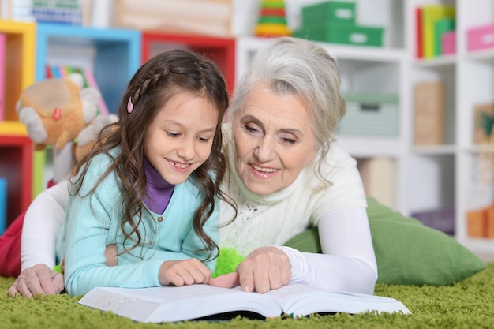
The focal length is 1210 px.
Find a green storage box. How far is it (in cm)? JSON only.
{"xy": [343, 35], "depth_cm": 386.1}
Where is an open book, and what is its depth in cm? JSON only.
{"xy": [230, 302], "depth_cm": 179.1}
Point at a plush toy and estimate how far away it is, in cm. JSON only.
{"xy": [61, 117], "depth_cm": 246.3}
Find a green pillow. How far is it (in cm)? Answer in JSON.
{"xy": [406, 250], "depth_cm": 241.2}
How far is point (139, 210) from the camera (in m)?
2.049
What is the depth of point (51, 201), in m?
2.286
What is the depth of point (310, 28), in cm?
389.8
